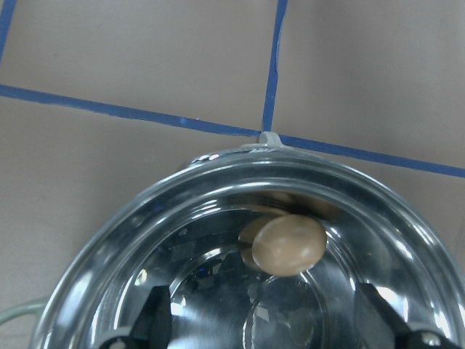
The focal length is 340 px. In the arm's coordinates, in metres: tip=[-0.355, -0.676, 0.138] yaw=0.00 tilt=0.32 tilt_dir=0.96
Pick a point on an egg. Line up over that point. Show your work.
Egg: at (289, 243)
Spot straight below the gripper: (227, 270)
Error right in the picture ≈ 0.037 m
Error up in the picture ≈ 0.021 m
Picture right, in the arm's axes = (cos(yaw), sin(yaw)) = (cos(0.00), sin(0.00)) = (1.000, 0.000)
Picture up, in the arm's axes = (-sin(yaw), cos(yaw)) = (0.000, 1.000)
Move = error right · picture right + error up · picture up = 0.037 · (1.000, 0.000) + 0.021 · (0.000, 1.000) = (0.037, 0.021) m
Target = tip + move = (-0.355, -0.676) + (0.037, 0.021) = (-0.318, -0.655) m
Distance to move = √(0.037² + 0.021²) = 0.043 m
Lined up to begin with (within 0.02 m)? 0.043 ≥ 0.02, so no
